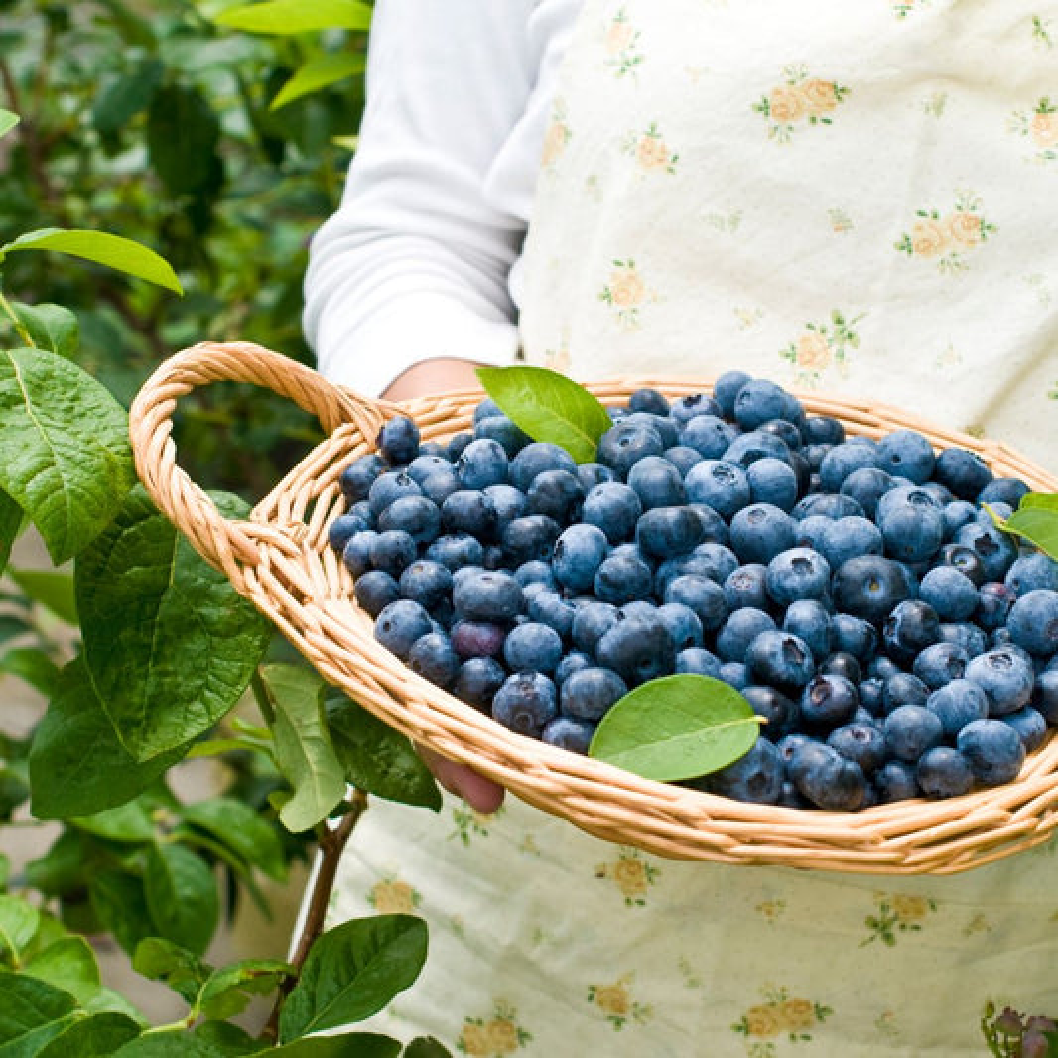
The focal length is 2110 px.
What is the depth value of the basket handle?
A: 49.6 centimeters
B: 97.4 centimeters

A

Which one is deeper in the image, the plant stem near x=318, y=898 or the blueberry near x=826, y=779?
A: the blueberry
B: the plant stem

B

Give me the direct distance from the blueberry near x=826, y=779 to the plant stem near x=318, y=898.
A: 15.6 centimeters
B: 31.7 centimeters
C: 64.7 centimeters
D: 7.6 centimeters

A

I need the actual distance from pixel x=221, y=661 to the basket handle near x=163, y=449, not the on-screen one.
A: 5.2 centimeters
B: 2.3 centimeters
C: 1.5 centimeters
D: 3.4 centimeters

A

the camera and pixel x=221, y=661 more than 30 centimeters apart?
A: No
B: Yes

B

